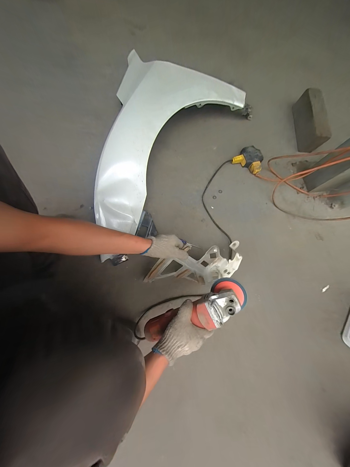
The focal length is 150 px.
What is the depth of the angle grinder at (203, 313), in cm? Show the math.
Edges: (148, 340), (242, 286)
Actual size ≈ 27.9 cm
Size in the image = √((242 - 148)² + (340 - 286)²) = 108 px
Distance from the camera = focal length · actual size / size in the image = 150 · 27.9 / 108 = 38.8 cm
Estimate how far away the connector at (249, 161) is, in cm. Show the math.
Edges: (233, 157), (260, 170)
Actual size ≈ 14.0 cm
Size in the image = √((260 - 233)² + (170 - 157)²) = 30 px
Distance from the camera = focal length · actual size / size in the image = 150 · 14.0 / 30 = 70.0 cm
